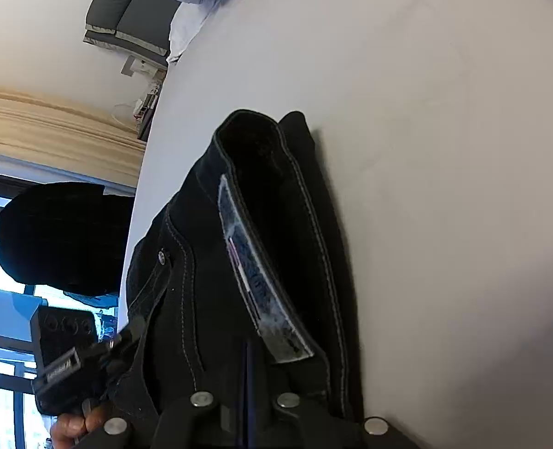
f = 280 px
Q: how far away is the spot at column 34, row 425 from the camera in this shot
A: That's 121.7cm.
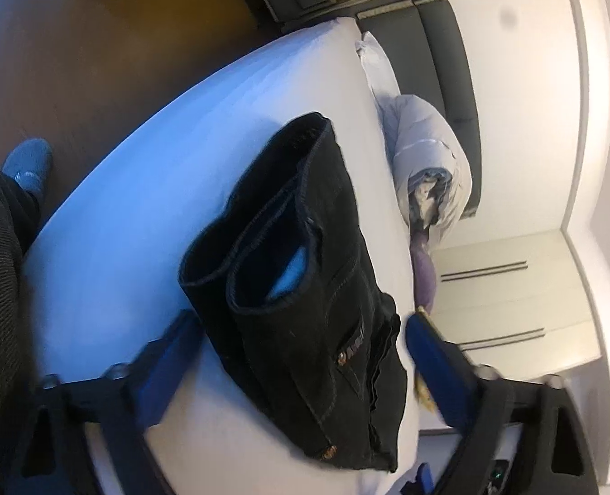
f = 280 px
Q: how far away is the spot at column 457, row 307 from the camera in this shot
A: That's 237.6cm.
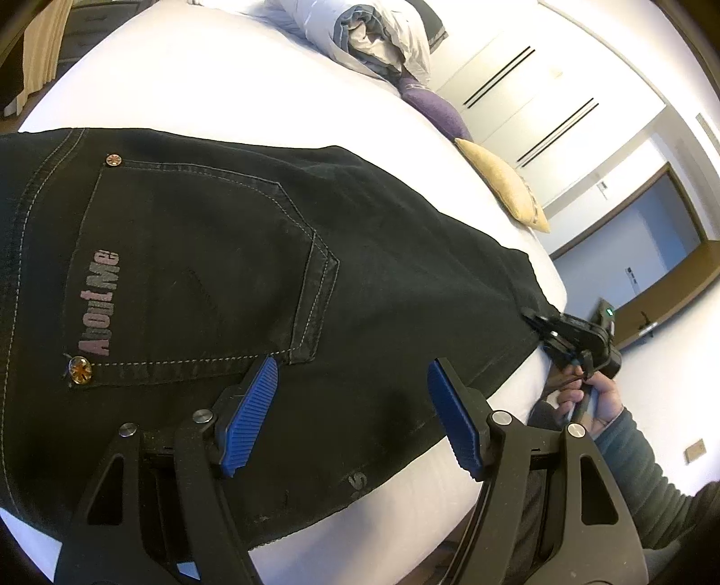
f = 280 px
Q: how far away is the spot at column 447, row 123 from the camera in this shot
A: That's 100.3cm.
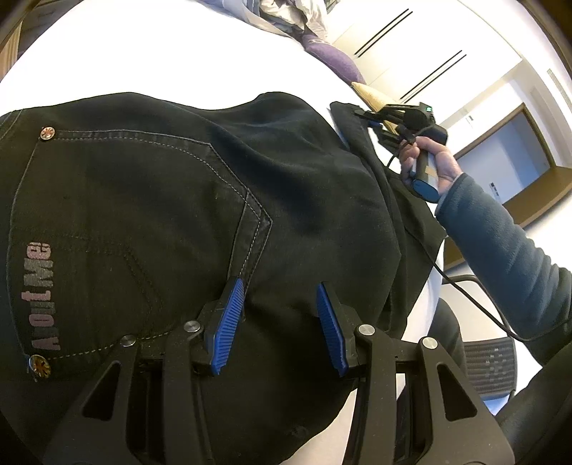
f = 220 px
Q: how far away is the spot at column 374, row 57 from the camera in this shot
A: That's 167.9cm.
